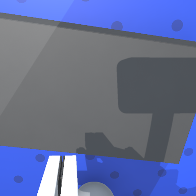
Operator: What's the depth of the box at <86, 88> in this frame? Round it.
Robot: About 10 inches
Operator: For this image, determine the depth of the ball at <95, 194>. Round it.
Robot: About 12 inches
Operator: Range to pixel <133, 37>? Round it.
Robot: About 9 inches
Operator: Looking at this photo, is pixel <40, 159> farther from the camera than pixel <81, 127>? True or false?
Robot: True
